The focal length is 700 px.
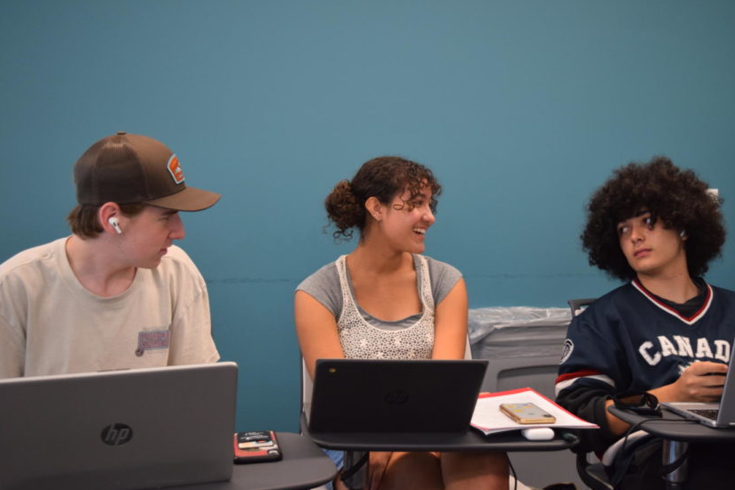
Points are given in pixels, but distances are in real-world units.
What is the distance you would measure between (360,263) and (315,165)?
70 cm

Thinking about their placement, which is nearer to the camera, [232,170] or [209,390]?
[209,390]

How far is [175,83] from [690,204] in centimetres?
183

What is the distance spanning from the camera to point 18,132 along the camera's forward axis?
254cm

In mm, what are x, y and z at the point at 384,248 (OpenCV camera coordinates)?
(53, 10, 2180)

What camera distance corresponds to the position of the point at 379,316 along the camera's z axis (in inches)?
82.9

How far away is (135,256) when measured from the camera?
64.0 inches

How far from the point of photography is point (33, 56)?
2539 millimetres

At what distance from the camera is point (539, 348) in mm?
2715

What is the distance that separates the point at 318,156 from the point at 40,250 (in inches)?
51.4

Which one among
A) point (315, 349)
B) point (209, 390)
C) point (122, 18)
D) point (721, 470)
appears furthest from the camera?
point (122, 18)

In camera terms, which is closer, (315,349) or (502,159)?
(315,349)

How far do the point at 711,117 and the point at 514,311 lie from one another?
1.24 m

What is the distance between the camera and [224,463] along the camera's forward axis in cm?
122

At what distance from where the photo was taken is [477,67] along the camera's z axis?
2877mm

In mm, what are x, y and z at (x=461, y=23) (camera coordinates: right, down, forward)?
(381, -902, 2856)

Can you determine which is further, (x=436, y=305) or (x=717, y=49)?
(x=717, y=49)

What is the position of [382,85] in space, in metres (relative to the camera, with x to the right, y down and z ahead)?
(0.06, -0.64, 2.80)

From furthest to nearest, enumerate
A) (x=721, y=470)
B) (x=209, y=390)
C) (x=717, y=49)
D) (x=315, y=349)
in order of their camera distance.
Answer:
(x=717, y=49)
(x=315, y=349)
(x=721, y=470)
(x=209, y=390)

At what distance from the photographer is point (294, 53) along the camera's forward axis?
107 inches

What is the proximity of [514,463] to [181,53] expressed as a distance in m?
2.00

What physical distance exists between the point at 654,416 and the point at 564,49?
1844mm

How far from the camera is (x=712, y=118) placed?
3064mm
